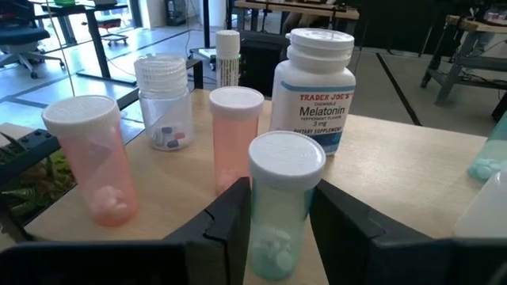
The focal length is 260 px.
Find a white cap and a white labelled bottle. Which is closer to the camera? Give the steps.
White cap: at (287, 153), depth ≈ 8.8 cm
White labelled bottle: at (316, 82), depth ≈ 15.3 cm
Compare the depths: 8.8 < 15.3
Closer: white cap
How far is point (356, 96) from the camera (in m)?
2.817
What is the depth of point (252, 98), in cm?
12.6
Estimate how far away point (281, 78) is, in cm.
16.2
